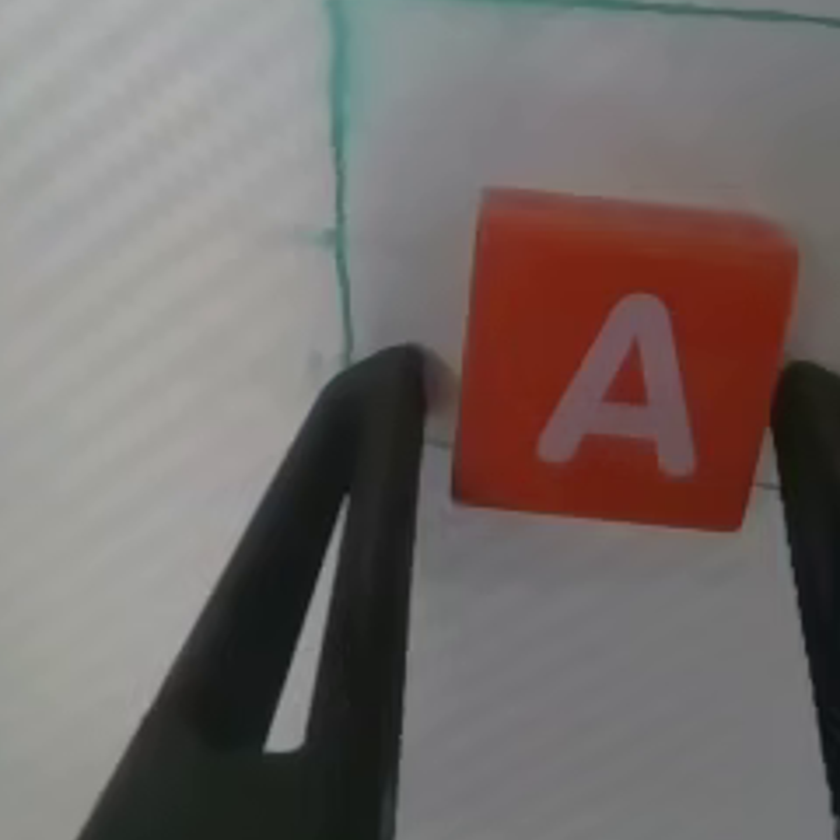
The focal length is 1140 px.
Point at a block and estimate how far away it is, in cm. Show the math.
Position in the image: (631, 295)
Opposite edges: (467, 344), (773, 377)
Size in the image = sqrt((773 - 467)^2 + (377 - 344)^2) = 308 px
Actual size: about 2.9 cm
Distance = focal length * actual size / size in the image = 1140 * 2.9 / 308 = 10.7 cm
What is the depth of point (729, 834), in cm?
14.9
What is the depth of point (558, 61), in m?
0.110
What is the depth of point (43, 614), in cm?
13.7
